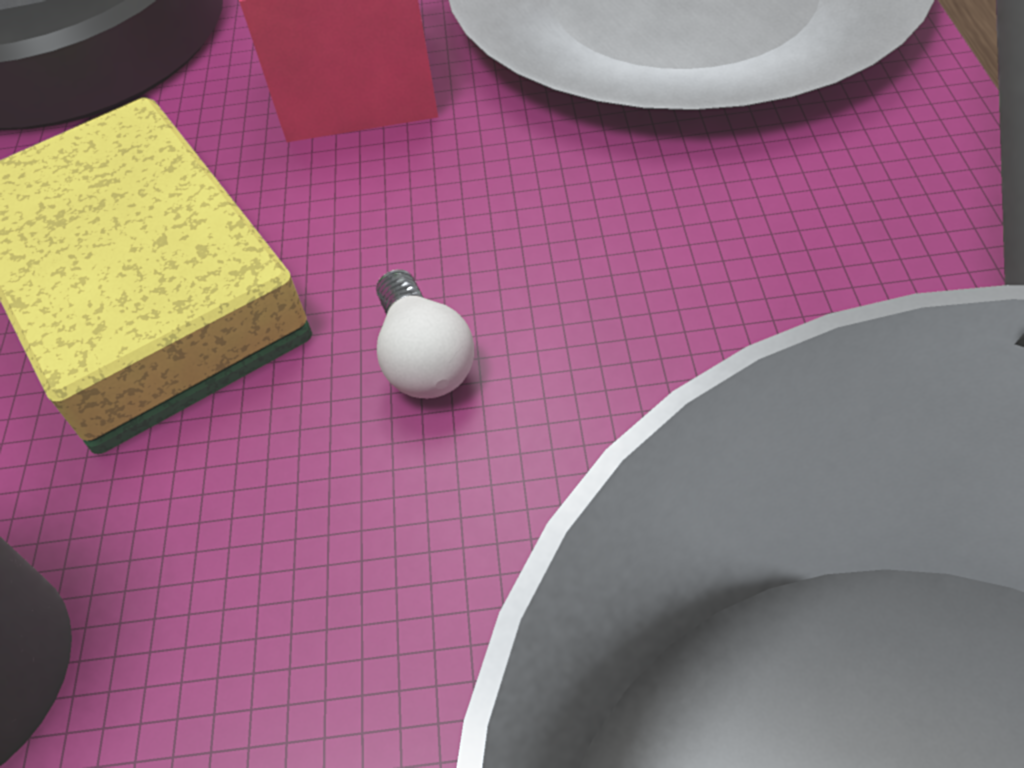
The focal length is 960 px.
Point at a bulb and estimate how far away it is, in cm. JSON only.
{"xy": [420, 339], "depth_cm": 25.0}
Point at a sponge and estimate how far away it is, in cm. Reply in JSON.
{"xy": [135, 275], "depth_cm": 26.9}
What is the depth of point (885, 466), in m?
0.189
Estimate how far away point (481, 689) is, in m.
0.122
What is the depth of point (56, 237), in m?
0.281
